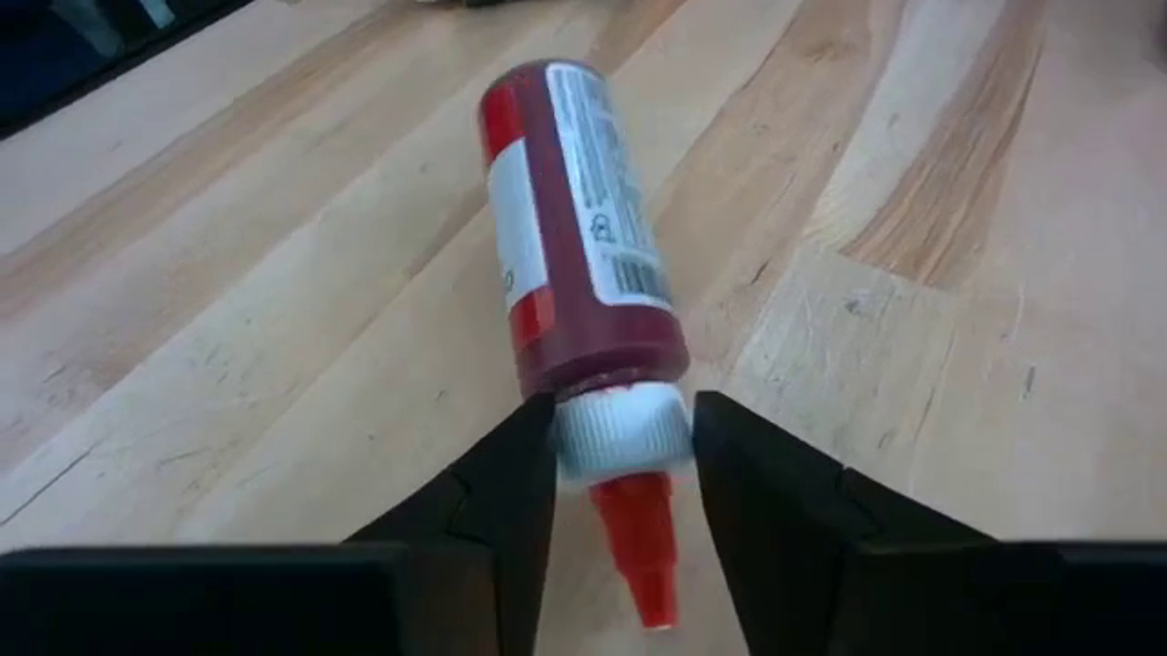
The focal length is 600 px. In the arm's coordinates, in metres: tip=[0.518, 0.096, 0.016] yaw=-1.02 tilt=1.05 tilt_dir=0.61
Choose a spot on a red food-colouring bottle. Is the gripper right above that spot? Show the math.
Red food-colouring bottle: pixel (566, 237)
Spot straight below the gripper: (640, 431)
Offset right in the image ≈ -0.011 m
Offset up in the image ≈ 0.027 m
Image right, in the arm's axes = (cos(yaw), sin(yaw)) = (cos(-1.02), sin(-1.02)) = (0.523, -0.852)
Image up, in the arm's axes = (-sin(yaw), cos(yaw)) = (0.852, 0.523)
Move = offset right · image right + offset up · image up = -0.011 · (0.523, -0.852) + 0.027 · (0.852, 0.523) = (0.017, 0.023) m
Target = tip + move = (0.518, 0.096) + (0.017, 0.023) = (0.535, 0.119) m
Length of the move = √(0.017² + 0.023²) = 0.029 m
Lined up (within 0.02 m)? 0.029 ≥ 0.02, so no
